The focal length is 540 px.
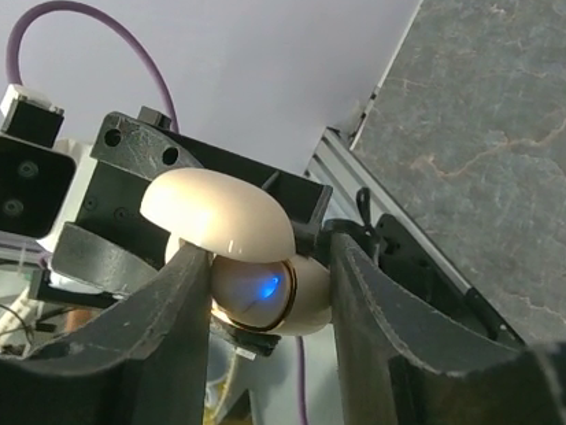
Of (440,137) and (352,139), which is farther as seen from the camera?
(352,139)

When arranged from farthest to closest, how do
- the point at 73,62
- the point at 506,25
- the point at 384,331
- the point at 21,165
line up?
1. the point at 73,62
2. the point at 506,25
3. the point at 21,165
4. the point at 384,331

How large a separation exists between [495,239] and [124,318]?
1.445 ft

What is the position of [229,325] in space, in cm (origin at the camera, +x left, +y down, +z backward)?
(1.4, 3.0, -14.6)

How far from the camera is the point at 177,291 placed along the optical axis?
0.101m

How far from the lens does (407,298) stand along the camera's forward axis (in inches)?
3.88

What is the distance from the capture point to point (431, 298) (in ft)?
1.684

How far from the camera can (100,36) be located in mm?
622

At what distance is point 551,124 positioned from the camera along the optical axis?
0.442 m

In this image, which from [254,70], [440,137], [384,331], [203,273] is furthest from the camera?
[254,70]

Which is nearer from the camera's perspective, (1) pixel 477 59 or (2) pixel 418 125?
(1) pixel 477 59

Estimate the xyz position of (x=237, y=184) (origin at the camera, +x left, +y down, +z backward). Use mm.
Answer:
(12, -7, -138)

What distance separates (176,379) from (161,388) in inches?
0.41

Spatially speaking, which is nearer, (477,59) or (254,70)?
(477,59)

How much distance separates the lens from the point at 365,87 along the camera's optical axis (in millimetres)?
761

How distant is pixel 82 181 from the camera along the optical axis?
0.803ft

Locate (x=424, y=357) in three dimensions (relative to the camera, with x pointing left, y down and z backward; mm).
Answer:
(-18, 18, -69)

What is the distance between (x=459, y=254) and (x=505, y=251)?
0.169 ft

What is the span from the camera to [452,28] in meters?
0.574

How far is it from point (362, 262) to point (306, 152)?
68.3 centimetres

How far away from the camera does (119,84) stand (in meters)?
0.660

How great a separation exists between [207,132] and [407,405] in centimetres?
68.9

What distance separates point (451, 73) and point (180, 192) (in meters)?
0.494
